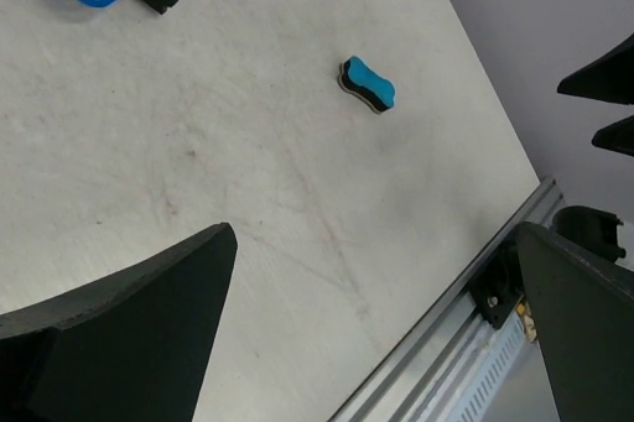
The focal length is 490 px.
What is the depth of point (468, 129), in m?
0.732
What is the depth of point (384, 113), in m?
0.588
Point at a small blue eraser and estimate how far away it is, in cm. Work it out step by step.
Location: (359, 81)
Edges: (341, 66), (393, 105)
Size in the image = √((393 − 341)² + (105 − 66)²) = 65 px
True size ≈ 7.7 cm
Distance from the camera = focal length × true size ÷ size in the image = 490 × 7.7 ÷ 65 = 58.0 cm
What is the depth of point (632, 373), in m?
0.083
